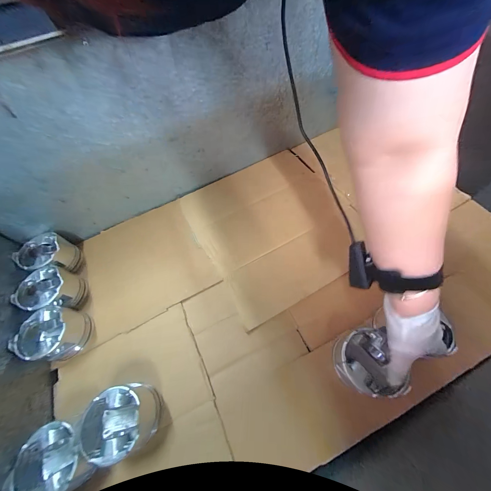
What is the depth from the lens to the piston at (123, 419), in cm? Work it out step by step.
Edges: (79, 425), (159, 425)
Physical span across the view ≈ 13.8 cm
Span in the image = 159 − 79 = 80 px
Focal length ≈ 220 px
Distance = focal length × physical span / span in the image = 220 × 13.8 / 80 = 38.0 cm
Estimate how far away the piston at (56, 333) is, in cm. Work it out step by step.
Edges: (12, 337), (92, 338)
Physical span across the view ≈ 17.0 cm
Span in the image = √((92 − 12)² + (338 − 337)²) = 80 px
Distance = focal length × physical span / span in the image = 220 × 17.0 / 80 = 46.8 cm
